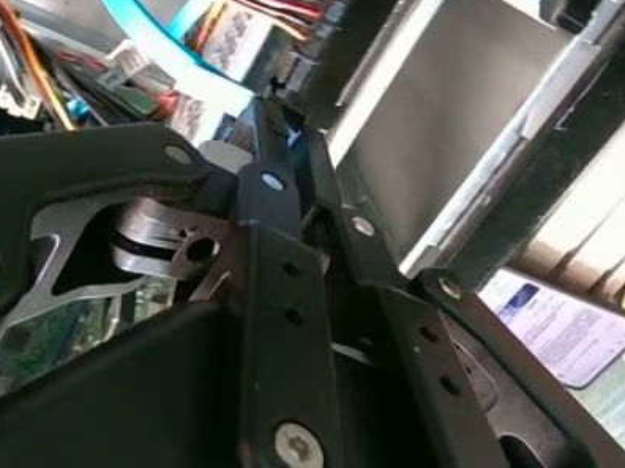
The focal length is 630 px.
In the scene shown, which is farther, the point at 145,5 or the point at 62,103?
the point at 145,5

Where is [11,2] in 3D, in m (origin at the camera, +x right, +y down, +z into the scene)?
(-0.151, -0.117, 0.291)

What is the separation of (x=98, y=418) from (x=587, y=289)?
0.48 m

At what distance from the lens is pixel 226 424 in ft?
0.23

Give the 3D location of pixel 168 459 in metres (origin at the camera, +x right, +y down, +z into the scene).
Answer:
(-0.015, 0.023, 0.065)

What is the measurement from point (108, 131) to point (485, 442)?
0.07 m

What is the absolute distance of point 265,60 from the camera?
7.33 inches

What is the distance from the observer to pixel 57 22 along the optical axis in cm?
30.1

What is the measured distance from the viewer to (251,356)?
74mm

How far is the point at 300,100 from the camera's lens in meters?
0.19

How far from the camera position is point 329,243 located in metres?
0.12

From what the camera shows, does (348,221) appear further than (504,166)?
No

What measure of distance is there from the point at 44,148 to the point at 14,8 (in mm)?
252

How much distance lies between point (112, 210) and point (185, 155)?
0.02 m

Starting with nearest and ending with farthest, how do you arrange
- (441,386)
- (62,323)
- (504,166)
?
(441,386), (504,166), (62,323)

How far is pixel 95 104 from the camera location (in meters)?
0.26

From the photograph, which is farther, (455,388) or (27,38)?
(27,38)

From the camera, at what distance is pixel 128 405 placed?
6.8 centimetres

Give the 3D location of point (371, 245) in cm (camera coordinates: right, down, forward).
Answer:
(1.1, 0.2, 12.3)

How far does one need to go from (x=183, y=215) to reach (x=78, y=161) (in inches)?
0.91

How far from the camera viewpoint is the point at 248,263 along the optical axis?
0.09 metres

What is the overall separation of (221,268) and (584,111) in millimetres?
131

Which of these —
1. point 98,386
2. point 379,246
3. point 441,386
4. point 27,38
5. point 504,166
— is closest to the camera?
point 98,386
